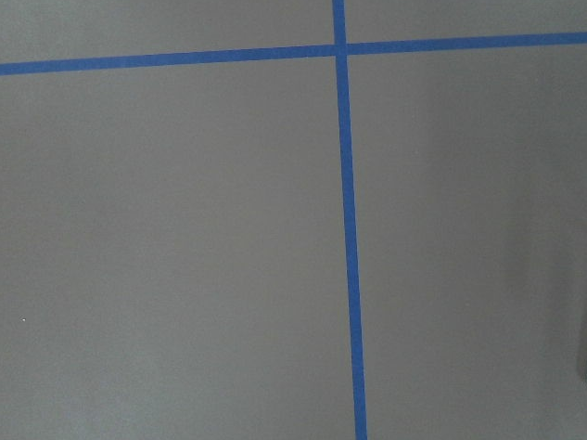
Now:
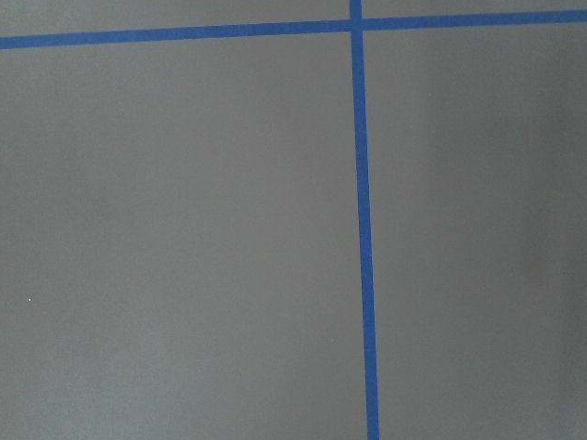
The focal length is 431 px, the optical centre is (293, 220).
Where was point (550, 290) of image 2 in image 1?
[533, 304]
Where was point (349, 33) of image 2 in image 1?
[334, 58]
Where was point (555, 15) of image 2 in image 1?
[532, 38]
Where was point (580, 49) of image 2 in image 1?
[558, 71]
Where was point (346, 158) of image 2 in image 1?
[332, 178]
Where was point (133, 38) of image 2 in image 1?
[123, 64]
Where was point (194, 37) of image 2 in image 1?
[183, 62]
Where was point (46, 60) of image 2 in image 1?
[39, 86]
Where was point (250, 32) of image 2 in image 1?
[238, 58]
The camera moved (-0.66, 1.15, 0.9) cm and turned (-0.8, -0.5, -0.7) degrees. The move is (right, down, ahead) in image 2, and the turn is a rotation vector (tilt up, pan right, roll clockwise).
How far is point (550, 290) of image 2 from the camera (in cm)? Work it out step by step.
In image 1: (533, 304)
Lens distortion: small
Without the rotation = (533, 304) rotated by (0.8, 0.5, 0.7) degrees = (536, 301)
Parallax in x = 536 - 550 = -14 px
Pixels from centre = 536 - 293 = 243 px
Depth = (focal length · move right - pixels from centre · move ahead) / parallax = (431 · (-0.66) - 243 · 0.9) / (-14) = (-284.46 - 218.7) / (-14) = -503.16 / (-14) = 35.9 cm
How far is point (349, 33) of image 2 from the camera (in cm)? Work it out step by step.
In image 1: (334, 58)
Lens distortion: small
Without the rotation = (334, 58) rotated by (0.8, 0.5, 0.7) degrees = (340, 51)
Parallax in y = 51 - 33 = 18 px
Pixels from centre = 51 - 220 = -169 px
Depth = (focal length · move down - pixels from centre · move ahead) / parallax = (431 · 1.15 - (-169) · 0.9) / 18 = (495.65 - (-152.1)) / 18 = 647.75 / 18 = 36.0 cm
